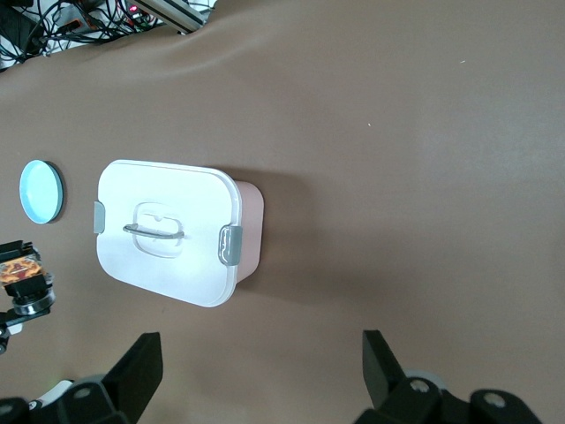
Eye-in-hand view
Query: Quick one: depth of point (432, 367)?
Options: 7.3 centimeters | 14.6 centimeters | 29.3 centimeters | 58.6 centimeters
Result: 58.6 centimeters
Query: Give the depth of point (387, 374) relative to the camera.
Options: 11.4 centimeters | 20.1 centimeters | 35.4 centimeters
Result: 11.4 centimeters
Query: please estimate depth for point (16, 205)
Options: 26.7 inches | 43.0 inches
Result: 43.0 inches
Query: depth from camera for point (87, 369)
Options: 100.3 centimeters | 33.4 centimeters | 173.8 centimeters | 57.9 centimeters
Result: 100.3 centimeters
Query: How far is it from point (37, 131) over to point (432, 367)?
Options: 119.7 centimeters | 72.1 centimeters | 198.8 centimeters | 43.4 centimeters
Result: 119.7 centimeters
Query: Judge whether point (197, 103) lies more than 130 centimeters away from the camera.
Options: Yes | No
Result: No
